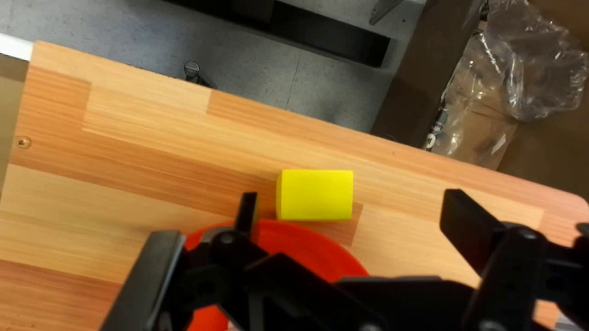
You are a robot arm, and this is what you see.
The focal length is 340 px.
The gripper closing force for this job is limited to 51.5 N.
What distance is the wooden counter @ 152,174 from the camera at?
=> 21.5 cm, roughly.
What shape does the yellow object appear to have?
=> The yellow object appears to be a rectangular block.
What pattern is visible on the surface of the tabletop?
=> The tabletop displays a wood grain pattern made up of joined strips in varying tones.
Which has the lower depth value, the red plate @ 302,248 or the yellow block @ 316,195?
=> The yellow block is in front.
What's the distance to the surface at 109,19 from the camera position?
=> Somewhere near 72.2 cm.
how far away is the surface at 355,192 from the camera in this shot
=> Roughly 23.1 cm.
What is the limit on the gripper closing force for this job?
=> The gripper closing force is limited to 51.5 N.
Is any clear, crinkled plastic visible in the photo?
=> Yes, it is visible.
